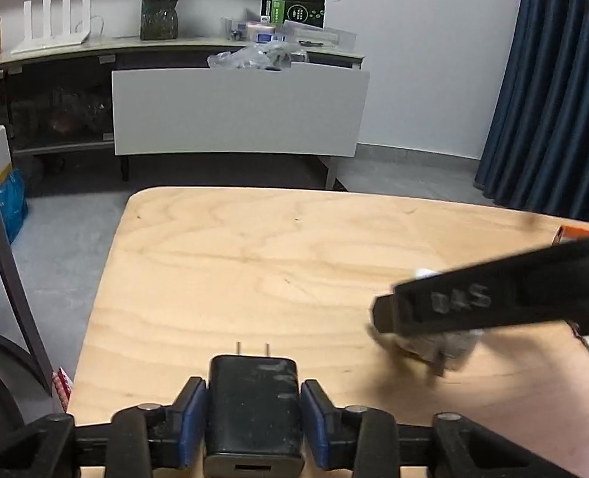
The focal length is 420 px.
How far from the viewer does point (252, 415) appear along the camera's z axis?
126 mm

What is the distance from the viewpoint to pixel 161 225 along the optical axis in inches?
10.74

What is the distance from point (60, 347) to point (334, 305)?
60.7 centimetres

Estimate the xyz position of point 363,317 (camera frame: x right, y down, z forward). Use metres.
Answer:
(0.037, 0.041, 0.219)

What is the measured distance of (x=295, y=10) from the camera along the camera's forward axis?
1.166 meters

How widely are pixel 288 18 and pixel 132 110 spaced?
62.0 centimetres

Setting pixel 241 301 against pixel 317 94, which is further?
pixel 317 94

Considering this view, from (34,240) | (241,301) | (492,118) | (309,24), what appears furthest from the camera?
(492,118)

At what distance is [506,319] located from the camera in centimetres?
9.8

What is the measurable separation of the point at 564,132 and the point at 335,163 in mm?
783

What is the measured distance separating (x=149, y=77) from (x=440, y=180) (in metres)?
1.187

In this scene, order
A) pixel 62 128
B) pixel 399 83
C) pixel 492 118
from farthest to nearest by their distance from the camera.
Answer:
pixel 492 118 → pixel 399 83 → pixel 62 128

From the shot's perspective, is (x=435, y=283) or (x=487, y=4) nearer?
(x=435, y=283)

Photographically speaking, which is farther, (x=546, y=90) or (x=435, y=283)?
(x=546, y=90)

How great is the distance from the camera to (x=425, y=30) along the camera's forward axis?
4.421 ft

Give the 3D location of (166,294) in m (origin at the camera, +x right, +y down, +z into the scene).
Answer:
(-0.068, 0.029, 0.213)

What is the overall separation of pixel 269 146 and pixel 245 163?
1.243 ft

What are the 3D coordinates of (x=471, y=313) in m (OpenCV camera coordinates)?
(0.050, 0.019, 0.108)

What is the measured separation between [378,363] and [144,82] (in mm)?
840

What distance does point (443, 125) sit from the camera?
1.598 meters

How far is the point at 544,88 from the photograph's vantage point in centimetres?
120.6

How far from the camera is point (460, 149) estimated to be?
1.676 metres

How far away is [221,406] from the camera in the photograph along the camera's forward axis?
0.127 metres
